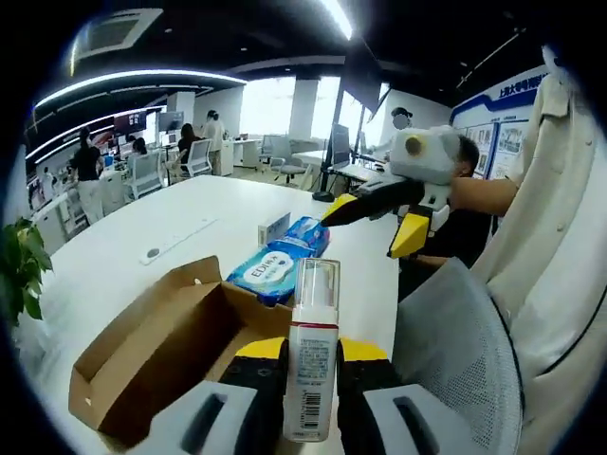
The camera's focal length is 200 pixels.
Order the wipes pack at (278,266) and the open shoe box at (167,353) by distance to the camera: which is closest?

It looks like the open shoe box is nearer.

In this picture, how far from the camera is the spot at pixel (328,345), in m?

0.102 metres, roughly.

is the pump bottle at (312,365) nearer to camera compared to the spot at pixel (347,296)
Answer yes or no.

yes

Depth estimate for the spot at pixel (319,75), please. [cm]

Looks like 321.9 centimetres.

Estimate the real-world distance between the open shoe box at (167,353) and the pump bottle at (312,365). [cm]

Estimated: 19.7 centimetres.

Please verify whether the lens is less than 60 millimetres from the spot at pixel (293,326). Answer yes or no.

no

